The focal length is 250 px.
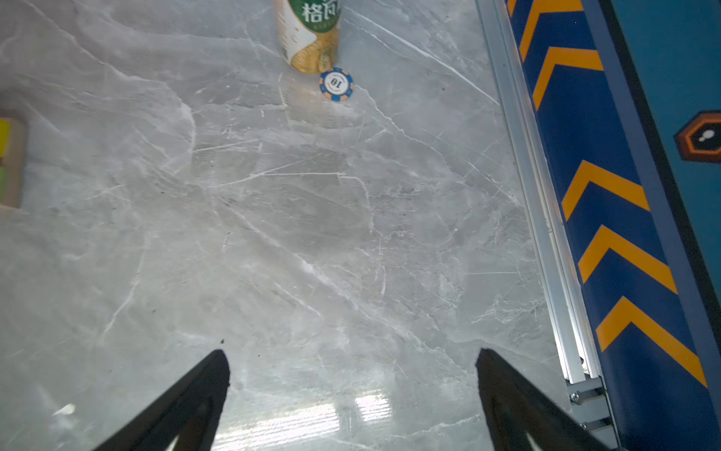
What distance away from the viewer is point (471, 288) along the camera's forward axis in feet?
0.91

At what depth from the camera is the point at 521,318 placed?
28.1 centimetres

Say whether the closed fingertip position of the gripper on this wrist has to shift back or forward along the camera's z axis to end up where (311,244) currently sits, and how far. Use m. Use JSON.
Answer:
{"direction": "forward", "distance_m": 0.164}

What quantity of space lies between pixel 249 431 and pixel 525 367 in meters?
0.28

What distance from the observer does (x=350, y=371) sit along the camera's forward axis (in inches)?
9.55

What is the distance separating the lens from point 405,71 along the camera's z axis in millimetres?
317

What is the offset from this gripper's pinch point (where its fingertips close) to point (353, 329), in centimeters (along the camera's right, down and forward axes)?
(0.2, 5.2, 15.6)

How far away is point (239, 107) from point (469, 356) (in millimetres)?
347

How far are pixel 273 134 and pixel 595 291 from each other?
0.45 m

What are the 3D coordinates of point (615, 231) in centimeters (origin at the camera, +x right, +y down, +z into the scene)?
(32.1, 1.4, 30.8)

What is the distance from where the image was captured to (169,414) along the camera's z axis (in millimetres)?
67

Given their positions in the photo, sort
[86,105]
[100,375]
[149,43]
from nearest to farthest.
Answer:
[100,375] < [86,105] < [149,43]

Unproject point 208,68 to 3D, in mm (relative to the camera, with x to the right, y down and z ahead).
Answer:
(-156, -154, 277)

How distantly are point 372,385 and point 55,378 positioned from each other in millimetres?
266

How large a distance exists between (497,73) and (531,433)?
15.43 inches

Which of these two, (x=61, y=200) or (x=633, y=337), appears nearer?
(x=61, y=200)

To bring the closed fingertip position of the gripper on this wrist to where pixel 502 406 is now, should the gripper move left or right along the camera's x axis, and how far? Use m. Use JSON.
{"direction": "right", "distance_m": 0.048}

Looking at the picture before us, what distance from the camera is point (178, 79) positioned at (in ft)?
0.88

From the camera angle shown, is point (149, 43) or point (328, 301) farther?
point (149, 43)

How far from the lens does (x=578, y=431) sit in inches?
2.30

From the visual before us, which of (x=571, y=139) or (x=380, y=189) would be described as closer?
(x=380, y=189)

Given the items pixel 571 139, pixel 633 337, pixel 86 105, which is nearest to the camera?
pixel 86 105

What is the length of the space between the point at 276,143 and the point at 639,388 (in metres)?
0.49

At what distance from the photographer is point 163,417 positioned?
2.56 inches

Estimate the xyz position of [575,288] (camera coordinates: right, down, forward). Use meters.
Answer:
(0.278, 0.081, 0.314)

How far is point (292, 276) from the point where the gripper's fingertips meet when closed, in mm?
166

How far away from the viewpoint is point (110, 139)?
0.809 ft
